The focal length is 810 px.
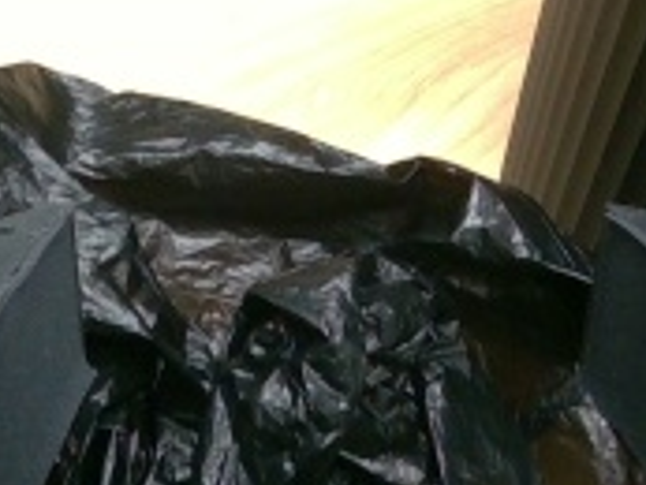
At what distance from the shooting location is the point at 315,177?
211 millimetres

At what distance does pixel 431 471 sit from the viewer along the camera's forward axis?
0.543ft

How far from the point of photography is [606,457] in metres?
0.207

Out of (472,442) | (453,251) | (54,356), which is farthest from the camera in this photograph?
(453,251)

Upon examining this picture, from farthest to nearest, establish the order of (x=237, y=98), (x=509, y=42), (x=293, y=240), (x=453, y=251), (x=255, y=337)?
(x=509, y=42), (x=237, y=98), (x=293, y=240), (x=453, y=251), (x=255, y=337)

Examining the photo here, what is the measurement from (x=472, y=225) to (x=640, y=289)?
97 millimetres

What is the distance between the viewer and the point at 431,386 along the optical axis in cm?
17.9

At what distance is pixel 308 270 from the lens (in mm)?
157

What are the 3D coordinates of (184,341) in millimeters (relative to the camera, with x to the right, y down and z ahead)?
(-32, 23, 187)

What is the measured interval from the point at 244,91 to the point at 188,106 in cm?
11.8

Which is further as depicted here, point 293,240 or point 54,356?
point 293,240

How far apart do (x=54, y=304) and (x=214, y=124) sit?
13.3 centimetres

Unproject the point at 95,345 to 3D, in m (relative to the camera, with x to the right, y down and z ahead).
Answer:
(-0.049, 0.022, 0.171)

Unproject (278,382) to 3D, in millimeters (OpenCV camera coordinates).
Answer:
(-8, 25, 143)

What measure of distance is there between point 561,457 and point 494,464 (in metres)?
0.045

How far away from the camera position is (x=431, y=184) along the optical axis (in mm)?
209

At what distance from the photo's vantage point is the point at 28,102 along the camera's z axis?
217mm

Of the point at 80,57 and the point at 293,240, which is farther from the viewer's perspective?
the point at 80,57

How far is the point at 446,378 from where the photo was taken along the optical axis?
181 mm

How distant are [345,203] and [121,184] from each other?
2.34 inches

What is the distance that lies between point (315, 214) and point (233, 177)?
0.081 feet

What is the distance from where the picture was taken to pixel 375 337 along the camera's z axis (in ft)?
0.513

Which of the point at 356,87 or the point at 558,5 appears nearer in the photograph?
the point at 558,5
